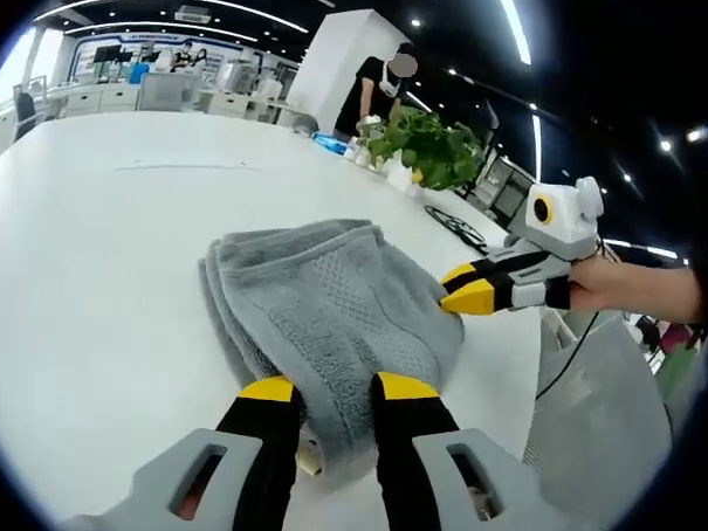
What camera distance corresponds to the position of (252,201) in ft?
1.010

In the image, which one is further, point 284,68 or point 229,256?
point 284,68

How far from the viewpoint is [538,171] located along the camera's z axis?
4064 millimetres

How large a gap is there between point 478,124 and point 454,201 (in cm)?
119.2

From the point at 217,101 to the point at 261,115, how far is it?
216.3 cm

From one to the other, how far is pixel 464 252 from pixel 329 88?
10.260ft

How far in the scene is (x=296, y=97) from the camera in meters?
3.031

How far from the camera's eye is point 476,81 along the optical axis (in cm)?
303.0

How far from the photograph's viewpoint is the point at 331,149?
859 millimetres

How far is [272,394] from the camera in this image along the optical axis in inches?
3.30

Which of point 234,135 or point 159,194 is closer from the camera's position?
point 159,194

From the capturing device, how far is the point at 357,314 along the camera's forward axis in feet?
0.485

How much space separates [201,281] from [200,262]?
0.077 feet

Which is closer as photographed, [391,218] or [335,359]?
[335,359]

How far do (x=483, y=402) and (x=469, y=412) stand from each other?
1.09 inches

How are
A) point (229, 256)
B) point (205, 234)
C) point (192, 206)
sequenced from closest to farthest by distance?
point (229, 256)
point (205, 234)
point (192, 206)

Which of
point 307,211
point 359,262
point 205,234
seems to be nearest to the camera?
point 359,262

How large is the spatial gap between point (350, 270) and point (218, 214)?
0.184 m

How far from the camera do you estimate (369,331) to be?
0.141 metres

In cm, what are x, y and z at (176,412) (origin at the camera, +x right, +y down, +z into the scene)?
(-9.6, 8.0, 9.0)

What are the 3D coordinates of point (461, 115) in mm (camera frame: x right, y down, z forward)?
(2382, -3271, 4310)

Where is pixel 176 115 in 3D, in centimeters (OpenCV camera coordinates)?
(-60.2, -51.3, 56.0)

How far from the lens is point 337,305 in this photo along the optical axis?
0.479 ft
